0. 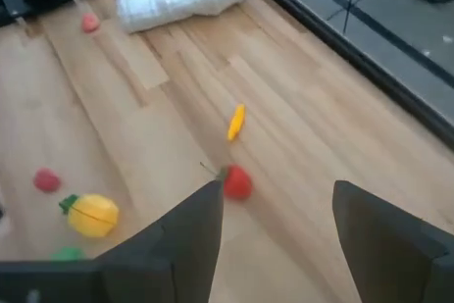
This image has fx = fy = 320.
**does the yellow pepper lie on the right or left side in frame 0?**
Left

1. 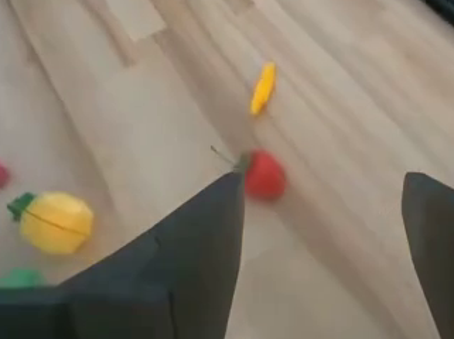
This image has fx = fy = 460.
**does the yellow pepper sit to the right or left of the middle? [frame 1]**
Left

